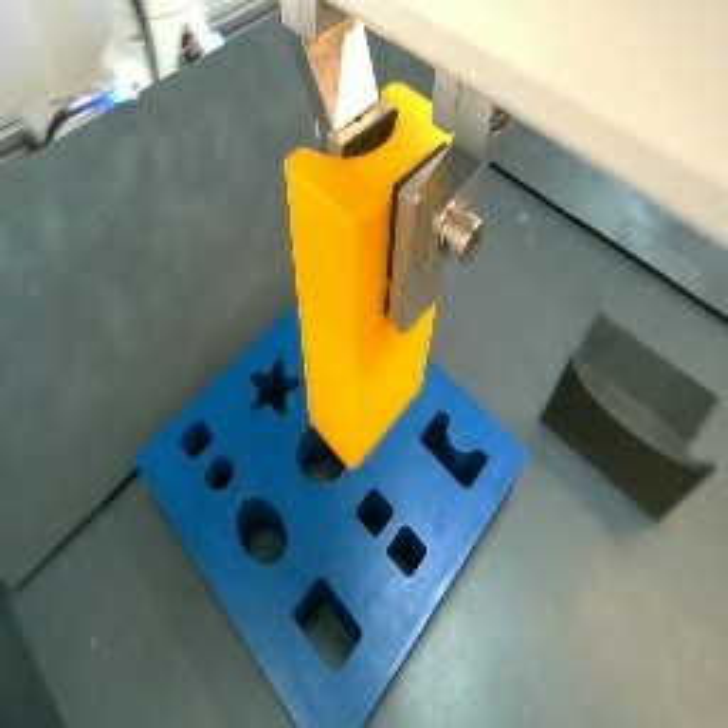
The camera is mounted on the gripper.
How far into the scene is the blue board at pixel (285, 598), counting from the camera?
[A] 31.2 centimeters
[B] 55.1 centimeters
[A] 31.2 centimeters
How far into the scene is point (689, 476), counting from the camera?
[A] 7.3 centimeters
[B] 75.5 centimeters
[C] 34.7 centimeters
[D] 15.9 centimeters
[C] 34.7 centimeters
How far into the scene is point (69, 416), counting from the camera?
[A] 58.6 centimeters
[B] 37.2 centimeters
[B] 37.2 centimeters
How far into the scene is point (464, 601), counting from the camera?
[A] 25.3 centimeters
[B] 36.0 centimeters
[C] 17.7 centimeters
[B] 36.0 centimeters
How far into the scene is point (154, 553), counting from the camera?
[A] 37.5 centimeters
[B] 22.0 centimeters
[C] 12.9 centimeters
[A] 37.5 centimeters
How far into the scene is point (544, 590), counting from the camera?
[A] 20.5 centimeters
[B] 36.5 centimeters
[B] 36.5 centimeters
